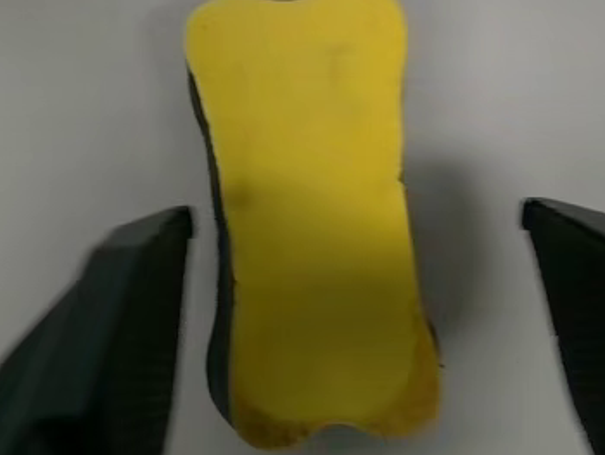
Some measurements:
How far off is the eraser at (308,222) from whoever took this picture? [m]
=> 0.10m
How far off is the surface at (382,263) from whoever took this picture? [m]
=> 0.10m
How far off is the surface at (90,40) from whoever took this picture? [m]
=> 0.12m
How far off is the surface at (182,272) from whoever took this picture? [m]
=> 0.10m
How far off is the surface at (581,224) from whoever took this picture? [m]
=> 0.09m
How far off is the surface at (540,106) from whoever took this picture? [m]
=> 0.12m
